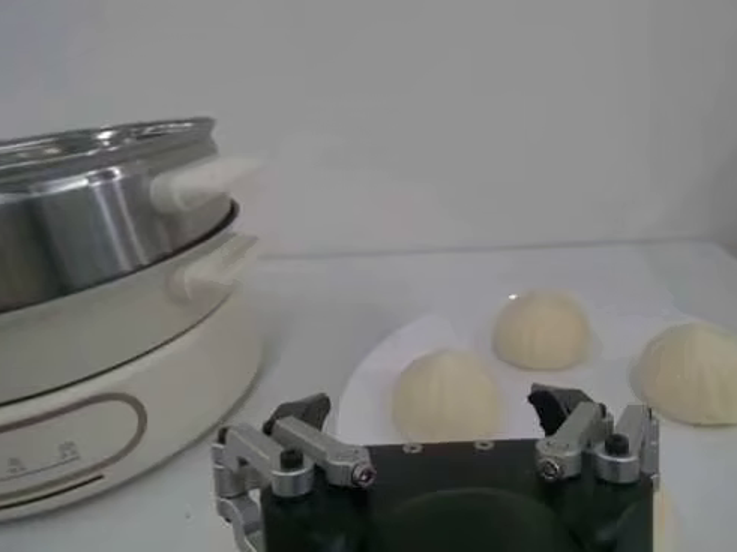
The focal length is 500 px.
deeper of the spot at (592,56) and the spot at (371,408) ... spot at (592,56)
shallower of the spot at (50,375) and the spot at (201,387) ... spot at (50,375)
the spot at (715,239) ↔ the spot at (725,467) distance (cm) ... 42.9
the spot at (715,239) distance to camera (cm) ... 60.6
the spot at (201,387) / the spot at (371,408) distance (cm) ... 13.5
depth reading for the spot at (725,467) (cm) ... 28.4
